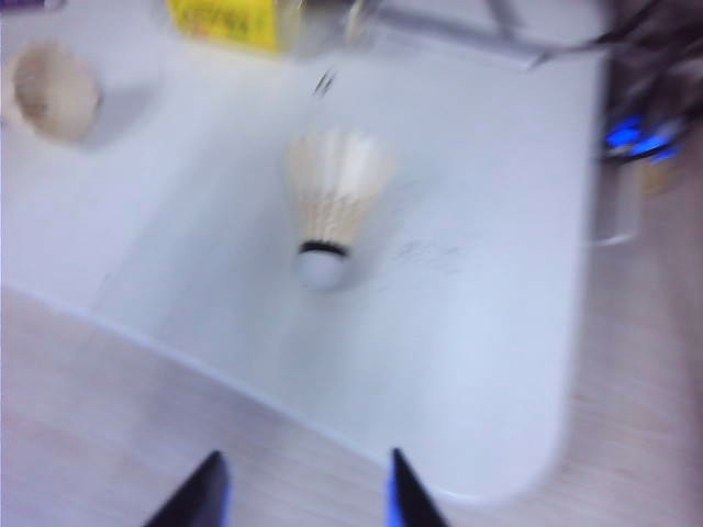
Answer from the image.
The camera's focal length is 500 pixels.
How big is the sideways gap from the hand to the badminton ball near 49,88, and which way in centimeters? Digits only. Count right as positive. -19.9
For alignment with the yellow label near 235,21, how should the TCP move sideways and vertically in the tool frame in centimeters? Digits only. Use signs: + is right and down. [-8.6, -4.0]
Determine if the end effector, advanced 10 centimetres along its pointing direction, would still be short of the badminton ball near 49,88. yes
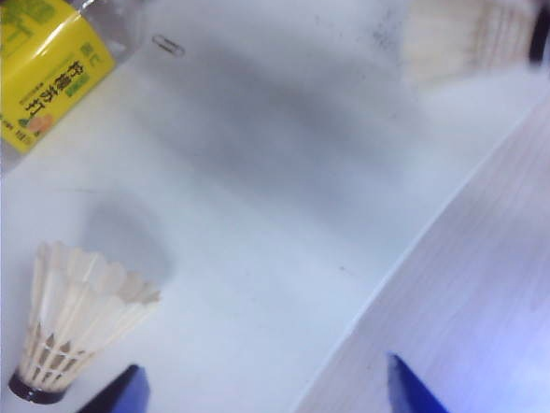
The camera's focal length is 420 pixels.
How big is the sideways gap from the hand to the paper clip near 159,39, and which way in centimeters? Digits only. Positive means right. -10.2
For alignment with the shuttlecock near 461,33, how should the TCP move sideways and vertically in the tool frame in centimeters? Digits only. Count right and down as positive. [8.9, -4.8]
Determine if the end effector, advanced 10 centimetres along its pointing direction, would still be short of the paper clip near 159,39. yes
